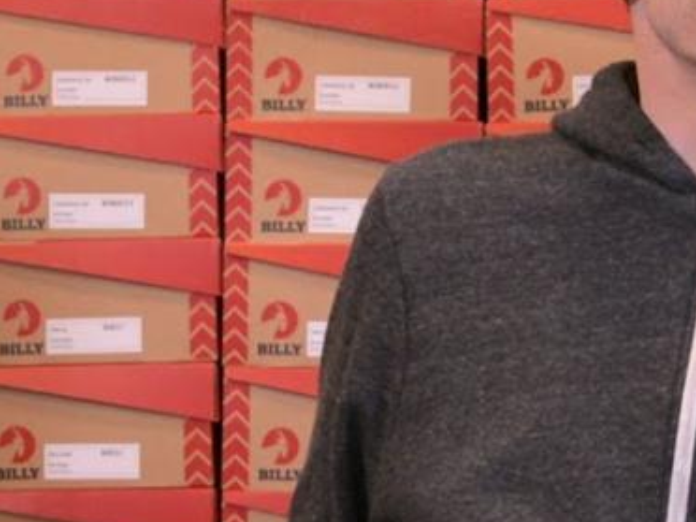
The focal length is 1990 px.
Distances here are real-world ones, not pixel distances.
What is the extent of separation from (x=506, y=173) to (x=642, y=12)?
129mm

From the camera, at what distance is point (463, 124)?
84.2 inches

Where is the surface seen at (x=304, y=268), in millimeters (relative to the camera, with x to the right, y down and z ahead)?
(-46, 8, 2140)

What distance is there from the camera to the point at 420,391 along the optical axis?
1109mm

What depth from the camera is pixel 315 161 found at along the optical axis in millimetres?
2155

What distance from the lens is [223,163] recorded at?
85.8 inches

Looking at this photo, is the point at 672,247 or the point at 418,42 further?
the point at 418,42

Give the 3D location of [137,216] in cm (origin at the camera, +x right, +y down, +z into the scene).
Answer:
(-23, -5, 219)

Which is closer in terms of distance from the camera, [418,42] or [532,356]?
[532,356]

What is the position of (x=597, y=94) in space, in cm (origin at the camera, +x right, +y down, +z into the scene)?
(15, -10, 118)

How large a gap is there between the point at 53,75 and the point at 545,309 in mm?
1212

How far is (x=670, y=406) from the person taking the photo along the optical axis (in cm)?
104

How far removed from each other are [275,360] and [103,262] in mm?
214

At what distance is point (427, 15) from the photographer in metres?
2.14

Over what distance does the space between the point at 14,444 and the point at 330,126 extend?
487mm

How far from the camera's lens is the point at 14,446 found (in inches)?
86.4

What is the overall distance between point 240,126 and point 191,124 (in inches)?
2.2

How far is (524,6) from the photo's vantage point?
2127 millimetres

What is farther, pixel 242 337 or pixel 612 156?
pixel 242 337

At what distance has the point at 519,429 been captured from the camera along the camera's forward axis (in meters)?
1.06

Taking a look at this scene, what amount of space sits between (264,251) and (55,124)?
270 millimetres
